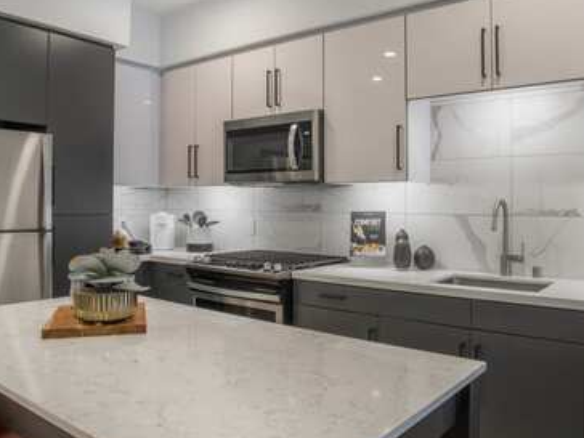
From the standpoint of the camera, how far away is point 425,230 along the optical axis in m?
3.04

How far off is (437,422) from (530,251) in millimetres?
1809

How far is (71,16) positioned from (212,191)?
5.07 ft

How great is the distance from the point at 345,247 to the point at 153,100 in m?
1.90

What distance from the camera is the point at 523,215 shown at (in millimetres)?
2685

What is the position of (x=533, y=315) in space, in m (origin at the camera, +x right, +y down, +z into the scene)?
(0.98, 0.39, 2.14)

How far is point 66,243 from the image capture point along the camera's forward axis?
3.27m

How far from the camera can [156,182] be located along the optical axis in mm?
4128

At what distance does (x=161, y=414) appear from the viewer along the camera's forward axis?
0.99 metres

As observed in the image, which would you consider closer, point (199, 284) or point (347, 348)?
point (347, 348)

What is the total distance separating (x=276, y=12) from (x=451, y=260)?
184cm

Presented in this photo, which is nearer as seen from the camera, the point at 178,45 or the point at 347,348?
the point at 347,348

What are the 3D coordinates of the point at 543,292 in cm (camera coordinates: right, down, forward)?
(103, 30, 216)

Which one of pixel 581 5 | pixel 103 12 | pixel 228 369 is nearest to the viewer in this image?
pixel 228 369

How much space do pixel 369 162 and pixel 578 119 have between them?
41.0 inches

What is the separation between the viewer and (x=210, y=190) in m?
4.23

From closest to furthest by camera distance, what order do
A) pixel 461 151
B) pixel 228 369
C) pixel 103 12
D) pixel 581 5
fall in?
pixel 228 369 → pixel 581 5 → pixel 461 151 → pixel 103 12

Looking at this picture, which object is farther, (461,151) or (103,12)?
(103,12)

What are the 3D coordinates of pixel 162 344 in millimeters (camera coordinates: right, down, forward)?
(-354, 345, 1488)

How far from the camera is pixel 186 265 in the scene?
11.0 feet

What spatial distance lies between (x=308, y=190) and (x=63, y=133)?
156 centimetres

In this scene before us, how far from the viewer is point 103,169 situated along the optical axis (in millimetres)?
3494

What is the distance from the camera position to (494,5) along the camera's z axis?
2473 millimetres
